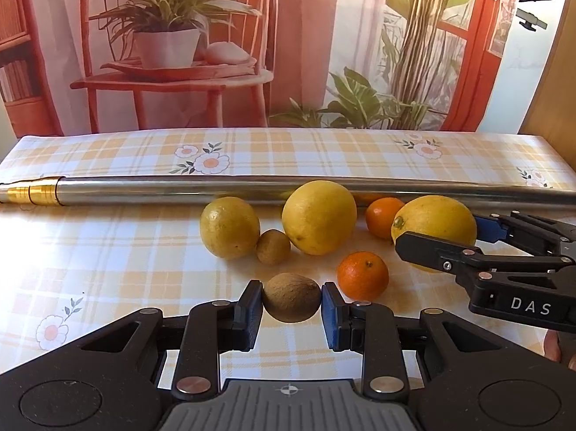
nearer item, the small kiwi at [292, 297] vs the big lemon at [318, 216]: small kiwi
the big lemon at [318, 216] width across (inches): 2.3
